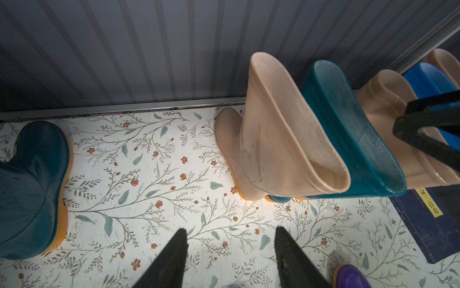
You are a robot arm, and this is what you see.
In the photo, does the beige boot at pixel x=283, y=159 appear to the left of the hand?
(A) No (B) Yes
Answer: A
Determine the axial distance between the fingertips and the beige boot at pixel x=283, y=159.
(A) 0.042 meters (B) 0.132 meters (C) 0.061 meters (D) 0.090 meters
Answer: D
